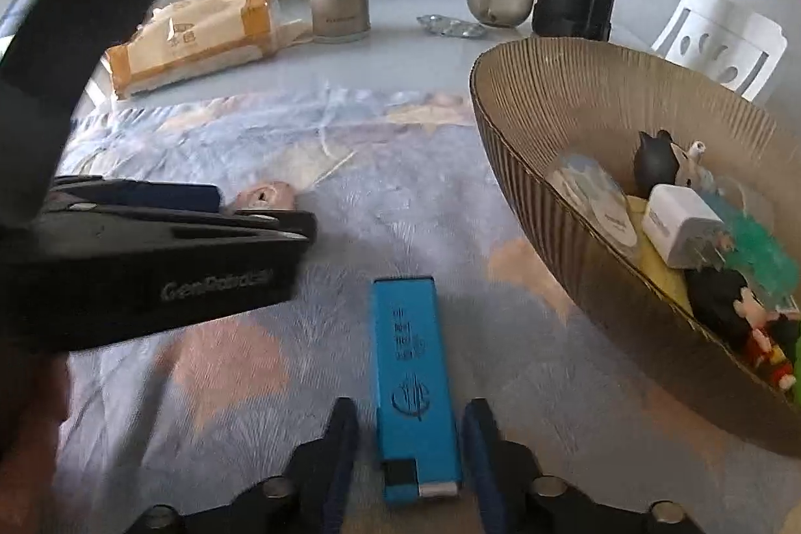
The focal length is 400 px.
Determine whether the blue flat box or the ribbed gold bowl is closer to the camera.
The blue flat box

How far is the white charger from where the picture was taken?
13.3 cm

How wide must the gripper open to fit around the blue flat box?
2.3 cm

